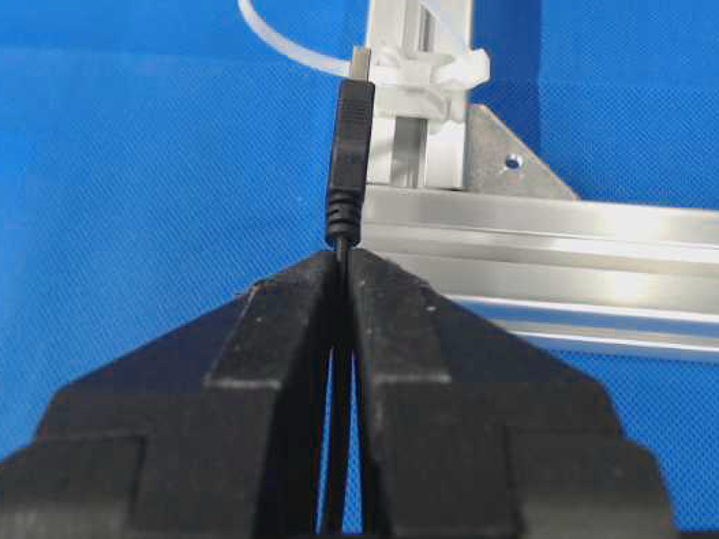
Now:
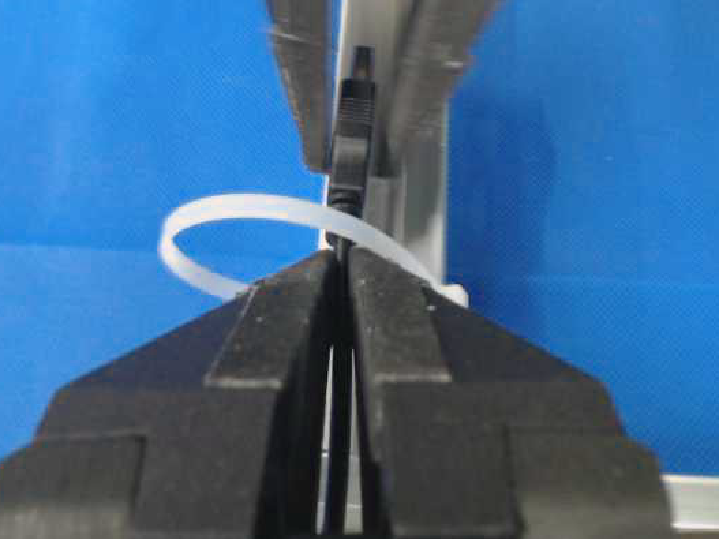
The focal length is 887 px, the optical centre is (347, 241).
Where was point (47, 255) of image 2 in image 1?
[129, 60]
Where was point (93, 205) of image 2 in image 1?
[167, 22]
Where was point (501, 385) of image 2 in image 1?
on the gripper
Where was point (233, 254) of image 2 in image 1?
[287, 61]
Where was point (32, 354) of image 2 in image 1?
[117, 134]
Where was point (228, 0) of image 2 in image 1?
out of view
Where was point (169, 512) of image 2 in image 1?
on the gripper
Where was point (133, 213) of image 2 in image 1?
[201, 29]
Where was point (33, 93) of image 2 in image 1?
out of view
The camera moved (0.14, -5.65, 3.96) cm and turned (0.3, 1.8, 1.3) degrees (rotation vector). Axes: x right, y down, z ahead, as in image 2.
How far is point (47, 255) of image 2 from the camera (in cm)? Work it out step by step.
Same point in image 1: (129, 60)
Lens distortion: small
Corrected for the turn = (129, 60) rotated by (-0.3, -1.8, -1.3) degrees = (95, 69)
Disparity in y = 69 − 255 = -186 px
Pixels from centre = 69 − 241 = -172 px
Depth = (focal length × move down − pixels from centre × move ahead) ÷ disparity = (887 × (-5.65) − (-172) × 3.96) ÷ (-186) = (-5011.55 − (-681.12)) ÷ (-186) = -4330.43 ÷ (-186) = 23.3 cm
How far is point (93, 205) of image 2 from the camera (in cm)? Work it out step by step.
Same point in image 1: (167, 22)
Lens distortion: small
Corrected for the turn = (167, 22) rotated by (-0.3, -1.8, -1.3) degrees = (133, 30)
Disparity in y = 30 − 205 = -175 px
Pixels from centre = 30 − 241 = -211 px
Depth = (focal length × move down − pixels from centre × move ahead) ÷ disparity = (887 × (-5.65) − (-211) × 3.96) ÷ (-175) = (-5011.55 − (-835.56)) ÷ (-175) = -4175.99 ÷ (-175) = 23.9 cm
